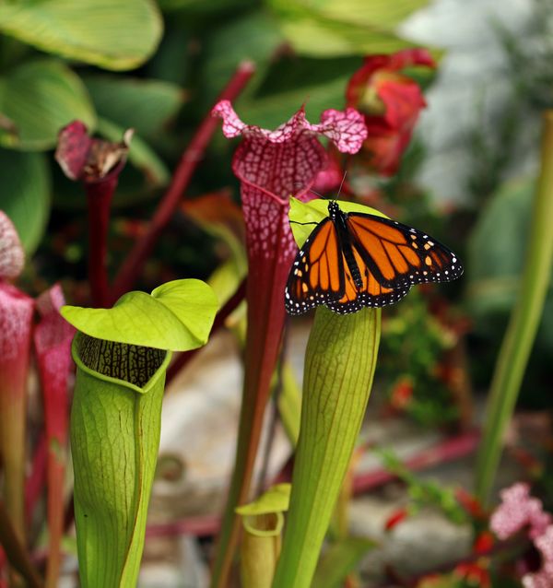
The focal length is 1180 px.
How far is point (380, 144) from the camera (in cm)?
68.9
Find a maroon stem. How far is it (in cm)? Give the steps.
Pixel: (178, 185)
Edge pixels: (113, 298), (248, 62)
Size in the image = sqrt((248 - 113)^2 + (298 - 62)^2) = 272 px
True size ≈ 15.6 cm
Depth = focal length * true size / size in the image = 1180 * 15.6 / 272 = 67.7 cm
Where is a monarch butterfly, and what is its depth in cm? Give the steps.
Pixel: (364, 263)
Edge pixels: (288, 276), (454, 253)
Size in the image = sqrt((454 - 288)^2 + (276 - 253)^2) = 168 px
True size ≈ 6.9 cm
Depth = focal length * true size / size in the image = 1180 * 6.9 / 168 = 48.5 cm
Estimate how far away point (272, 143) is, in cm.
52.9
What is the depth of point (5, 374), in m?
0.57
